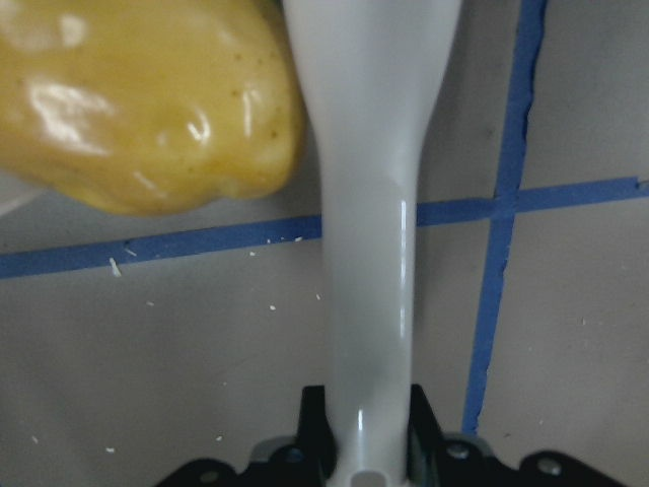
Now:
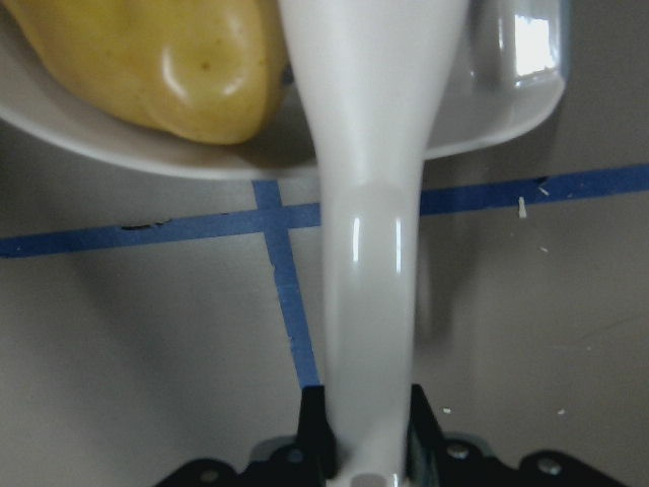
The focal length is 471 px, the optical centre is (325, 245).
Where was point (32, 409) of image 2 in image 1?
out of view
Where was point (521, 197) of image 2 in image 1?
[113, 257]
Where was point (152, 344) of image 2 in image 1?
out of view
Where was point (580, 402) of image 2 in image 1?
[234, 428]
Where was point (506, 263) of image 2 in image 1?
[120, 316]
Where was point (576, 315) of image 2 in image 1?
[203, 356]
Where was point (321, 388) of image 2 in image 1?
on the gripper
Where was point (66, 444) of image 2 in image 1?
out of view
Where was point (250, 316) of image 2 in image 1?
out of view
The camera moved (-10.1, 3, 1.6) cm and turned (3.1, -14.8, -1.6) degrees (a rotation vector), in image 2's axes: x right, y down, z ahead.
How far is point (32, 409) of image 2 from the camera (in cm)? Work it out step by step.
In image 1: out of view, so can't triangulate
Depth ≈ 24.9 cm
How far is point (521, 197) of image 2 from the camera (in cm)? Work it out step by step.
In image 1: (113, 257)
Lens distortion: small
Without the rotation = (113, 257) rotated by (-3.1, 14.8, 1.6) degrees = (246, 277)
Disparity in x = 246 - 521 = -275 px
Pixels from centre = 246 - 325 = -79 px
Depth = (focal length × move right - pixels from centre × move ahead) / disparity = (471 × (-10.1) - (-79) × 1.6) / (-275) = (-4757.1 - (-126.4)) / (-275) = -4630.7 / (-275) = 16.8 cm
